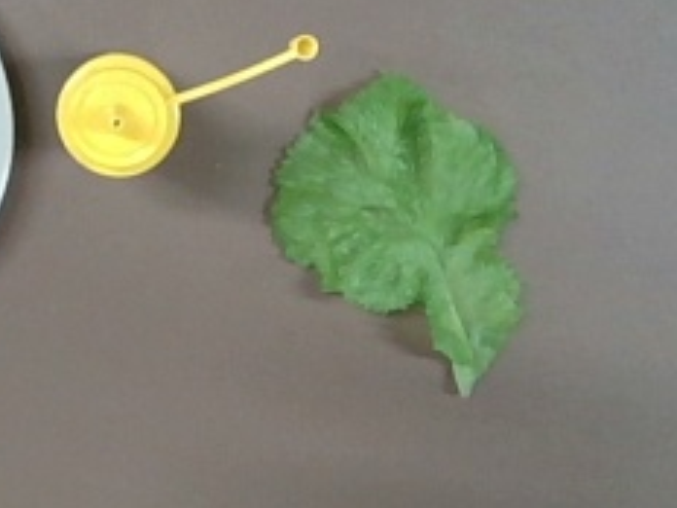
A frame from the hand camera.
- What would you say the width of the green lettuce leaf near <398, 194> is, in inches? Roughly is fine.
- 6 inches
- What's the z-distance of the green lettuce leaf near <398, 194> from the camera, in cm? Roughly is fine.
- 58 centimetres
